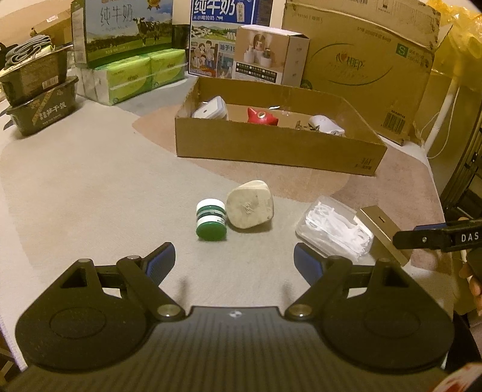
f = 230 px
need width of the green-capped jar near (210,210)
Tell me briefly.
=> Around 2.8 centimetres, I'd say.
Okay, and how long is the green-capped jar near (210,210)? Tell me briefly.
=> Probably 4.3 centimetres.
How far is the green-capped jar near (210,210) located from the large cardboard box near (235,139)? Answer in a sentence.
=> The distance is about 12.3 centimetres.
